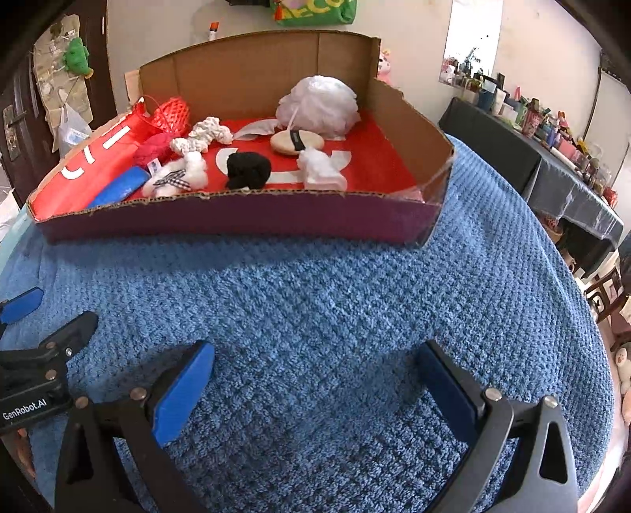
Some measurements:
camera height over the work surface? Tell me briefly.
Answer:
It's 10.3 cm up.
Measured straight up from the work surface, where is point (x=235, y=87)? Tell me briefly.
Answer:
It's 5.5 cm up.
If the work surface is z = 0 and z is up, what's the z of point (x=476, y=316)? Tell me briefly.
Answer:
Its height is 0.0 cm.
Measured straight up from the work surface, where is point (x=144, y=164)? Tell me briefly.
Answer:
Its height is 1.8 cm.
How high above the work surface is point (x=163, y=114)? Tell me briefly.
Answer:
It's 4.5 cm up.
